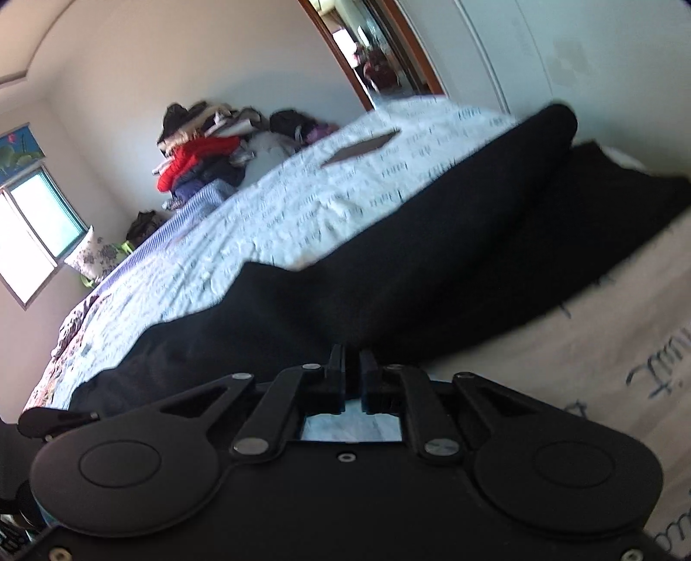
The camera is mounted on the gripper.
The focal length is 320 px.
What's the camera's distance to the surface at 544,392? 0.10 m.
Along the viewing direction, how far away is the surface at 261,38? 2.02 m.
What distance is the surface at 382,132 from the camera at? 0.52 m.
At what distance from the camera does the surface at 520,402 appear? 0.07 m.
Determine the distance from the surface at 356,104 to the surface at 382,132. 2.28 m.
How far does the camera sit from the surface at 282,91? 2.32 m.
